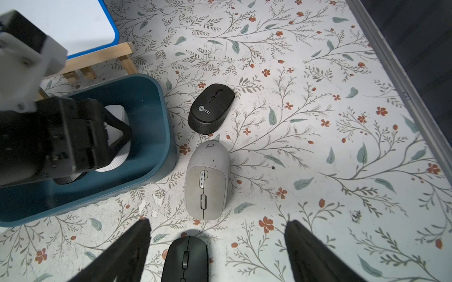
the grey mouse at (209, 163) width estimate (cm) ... 6
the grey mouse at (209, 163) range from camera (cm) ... 22
